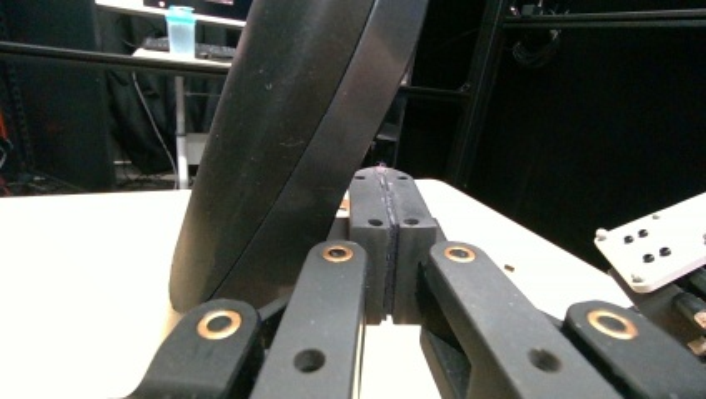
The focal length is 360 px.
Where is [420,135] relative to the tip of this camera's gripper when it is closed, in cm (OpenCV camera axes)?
(26.1, -26.1, 134.2)

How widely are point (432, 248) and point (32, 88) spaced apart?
1885mm

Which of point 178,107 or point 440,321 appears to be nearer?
point 440,321

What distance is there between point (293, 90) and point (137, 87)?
6.550 feet

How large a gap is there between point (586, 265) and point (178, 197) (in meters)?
0.562

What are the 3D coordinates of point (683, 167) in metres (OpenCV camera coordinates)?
(0.825, -0.082, 0.895)

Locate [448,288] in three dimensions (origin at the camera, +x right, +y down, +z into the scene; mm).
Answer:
(17, 16, 66)

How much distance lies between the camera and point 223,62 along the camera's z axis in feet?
4.153

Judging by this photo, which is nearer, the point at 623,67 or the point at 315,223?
the point at 315,223

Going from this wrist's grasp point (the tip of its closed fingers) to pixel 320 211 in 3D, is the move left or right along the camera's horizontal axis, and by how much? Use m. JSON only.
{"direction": "left", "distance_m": 0.018}

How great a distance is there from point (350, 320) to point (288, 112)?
0.151 ft

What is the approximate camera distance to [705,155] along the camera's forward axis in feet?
2.810

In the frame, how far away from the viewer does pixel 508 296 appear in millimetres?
62

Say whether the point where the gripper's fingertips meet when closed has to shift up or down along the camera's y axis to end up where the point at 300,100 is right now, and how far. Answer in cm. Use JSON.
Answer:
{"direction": "up", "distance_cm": 2.4}

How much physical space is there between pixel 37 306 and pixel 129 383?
0.120 meters

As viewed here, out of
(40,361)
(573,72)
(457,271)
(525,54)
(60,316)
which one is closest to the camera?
(457,271)

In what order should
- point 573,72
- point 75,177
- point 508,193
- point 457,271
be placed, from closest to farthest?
point 457,271 → point 573,72 → point 508,193 → point 75,177

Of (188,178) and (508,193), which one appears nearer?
(508,193)

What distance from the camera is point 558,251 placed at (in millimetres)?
504

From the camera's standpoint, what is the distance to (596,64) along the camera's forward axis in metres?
1.058

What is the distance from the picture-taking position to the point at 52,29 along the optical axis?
1.285m

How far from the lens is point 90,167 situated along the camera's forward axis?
1.449 metres

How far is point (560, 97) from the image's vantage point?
1166 millimetres

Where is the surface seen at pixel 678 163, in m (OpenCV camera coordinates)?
(0.818, -0.091, 0.901)

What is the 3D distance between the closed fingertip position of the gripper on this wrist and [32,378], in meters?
0.273

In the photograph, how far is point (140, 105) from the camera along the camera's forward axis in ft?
5.809

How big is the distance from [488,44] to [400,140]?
463mm
